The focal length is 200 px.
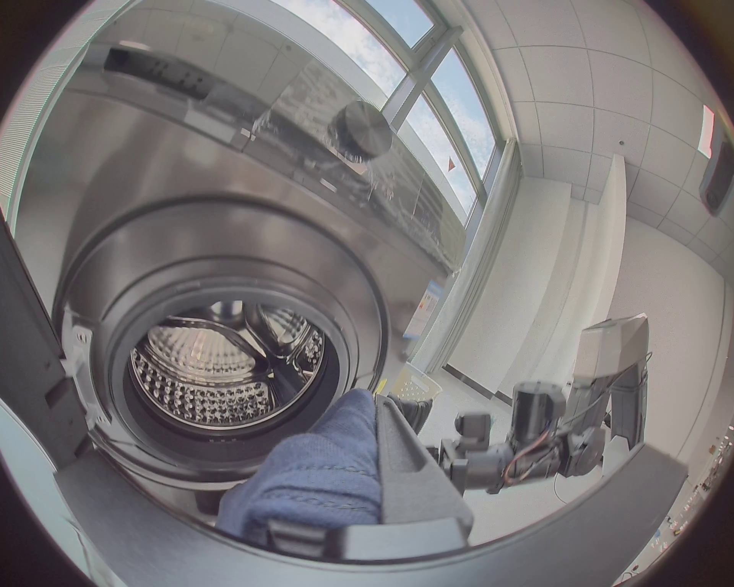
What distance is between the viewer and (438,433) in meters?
1.015

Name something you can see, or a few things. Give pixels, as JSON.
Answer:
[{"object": "blue cloth", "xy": [321, 474]}]

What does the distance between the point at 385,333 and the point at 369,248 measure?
14.3cm

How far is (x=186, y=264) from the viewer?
12.4 centimetres

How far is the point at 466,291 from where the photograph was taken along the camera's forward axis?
70.66 inches

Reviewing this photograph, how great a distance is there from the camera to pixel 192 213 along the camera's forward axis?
0.112 meters

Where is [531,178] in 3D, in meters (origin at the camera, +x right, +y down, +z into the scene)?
(2.216, -1.543, 1.937)

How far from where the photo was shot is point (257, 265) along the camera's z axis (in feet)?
0.537

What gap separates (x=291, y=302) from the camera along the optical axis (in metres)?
0.191

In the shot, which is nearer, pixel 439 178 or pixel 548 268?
pixel 439 178

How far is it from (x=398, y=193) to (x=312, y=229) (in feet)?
0.353

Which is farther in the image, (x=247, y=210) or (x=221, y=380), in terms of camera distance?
(x=221, y=380)

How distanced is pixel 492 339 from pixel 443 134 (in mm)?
2084

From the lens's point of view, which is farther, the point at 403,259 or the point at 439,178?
the point at 439,178

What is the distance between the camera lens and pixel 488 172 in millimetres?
1819

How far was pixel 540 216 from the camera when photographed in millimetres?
1839

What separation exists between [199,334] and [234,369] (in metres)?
0.141

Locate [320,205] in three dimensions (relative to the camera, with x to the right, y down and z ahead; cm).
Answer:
(-4.2, -8.0, 16.8)
